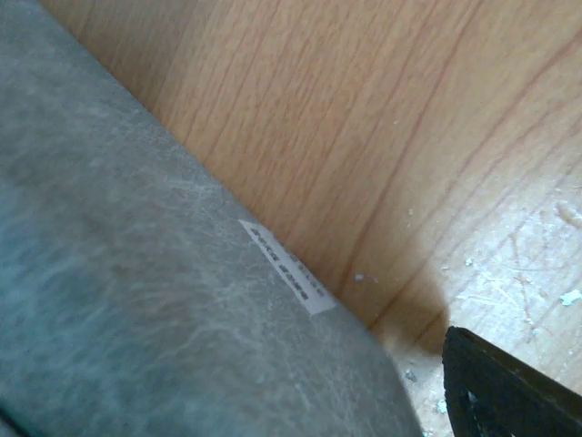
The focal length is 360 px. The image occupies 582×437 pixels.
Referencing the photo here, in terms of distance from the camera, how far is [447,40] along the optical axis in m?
0.08

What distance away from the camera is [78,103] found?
7.2cm

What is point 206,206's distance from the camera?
0.08 meters

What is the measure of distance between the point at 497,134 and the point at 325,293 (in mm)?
59

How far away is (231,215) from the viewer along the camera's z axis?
0.09 m

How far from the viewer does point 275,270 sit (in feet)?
0.27

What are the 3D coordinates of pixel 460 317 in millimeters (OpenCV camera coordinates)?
(47, 27, 97)

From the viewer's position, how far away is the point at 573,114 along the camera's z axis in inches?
3.31

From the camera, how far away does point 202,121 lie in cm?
9.2

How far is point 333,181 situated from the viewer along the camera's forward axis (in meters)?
0.09

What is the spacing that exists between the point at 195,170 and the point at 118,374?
0.06 m

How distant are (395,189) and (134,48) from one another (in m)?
0.08

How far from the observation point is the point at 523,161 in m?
0.09

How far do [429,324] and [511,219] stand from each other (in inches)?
1.37

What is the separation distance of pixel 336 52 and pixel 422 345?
0.266ft

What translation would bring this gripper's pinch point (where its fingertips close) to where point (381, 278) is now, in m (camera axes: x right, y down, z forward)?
(0.024, -0.019, 0.001)

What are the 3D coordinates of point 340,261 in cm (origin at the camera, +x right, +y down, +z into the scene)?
(1.4, 1.1, 9.7)

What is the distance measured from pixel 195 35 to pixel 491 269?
9.7 centimetres

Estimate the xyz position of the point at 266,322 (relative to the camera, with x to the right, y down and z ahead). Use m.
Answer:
(-0.004, 0.019, 0.064)

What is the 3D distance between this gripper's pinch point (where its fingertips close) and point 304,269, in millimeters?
22

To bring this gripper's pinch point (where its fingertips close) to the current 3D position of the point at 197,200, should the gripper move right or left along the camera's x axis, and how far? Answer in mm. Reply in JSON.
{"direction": "left", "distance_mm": 22}
